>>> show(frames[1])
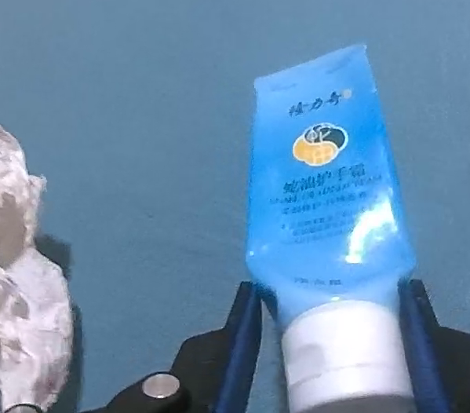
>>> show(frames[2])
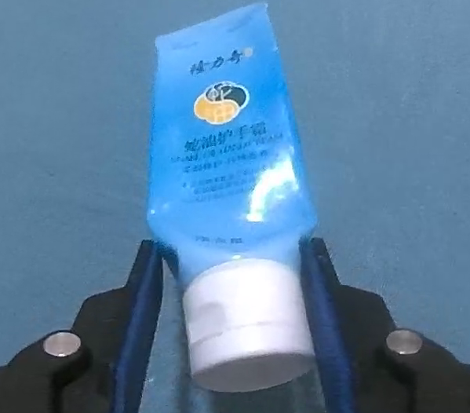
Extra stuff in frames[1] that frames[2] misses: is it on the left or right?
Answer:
left
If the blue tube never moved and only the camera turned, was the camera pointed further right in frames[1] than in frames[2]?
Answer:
no
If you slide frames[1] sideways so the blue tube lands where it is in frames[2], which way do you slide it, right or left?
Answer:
left
